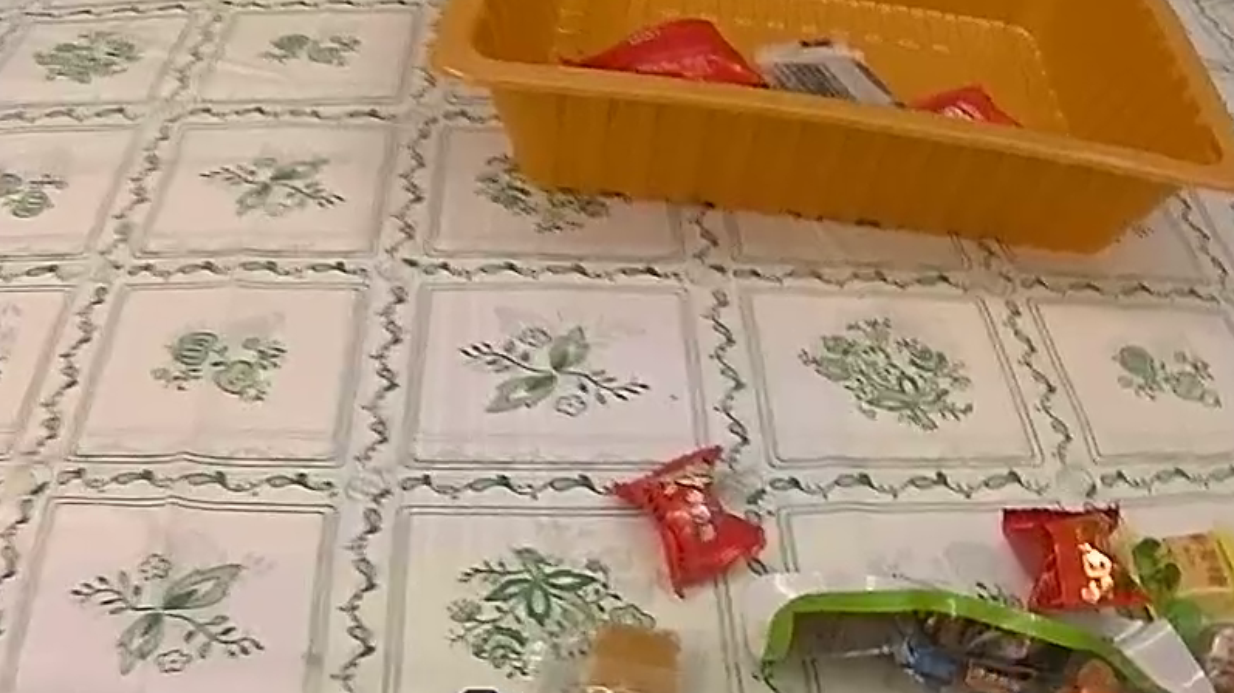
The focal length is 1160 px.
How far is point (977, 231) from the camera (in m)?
0.396
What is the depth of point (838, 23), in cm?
48.2
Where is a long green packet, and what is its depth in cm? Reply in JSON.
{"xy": [952, 639], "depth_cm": 26.0}
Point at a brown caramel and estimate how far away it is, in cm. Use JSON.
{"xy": [627, 670], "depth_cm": 25.7}
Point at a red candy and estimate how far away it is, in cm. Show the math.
Pixel: (689, 518)
Opposite edges: (664, 466), (721, 574)
Apparent size = √((721 - 664)² + (574 - 466)²) = 122 px
True size ≈ 3.0 cm
Distance from the camera = focal length × true size / apparent size = 1160 × 3.0 / 122 = 28.5 cm
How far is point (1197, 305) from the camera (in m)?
0.399
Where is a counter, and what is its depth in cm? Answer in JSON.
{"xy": [23, 322], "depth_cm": 30.6}
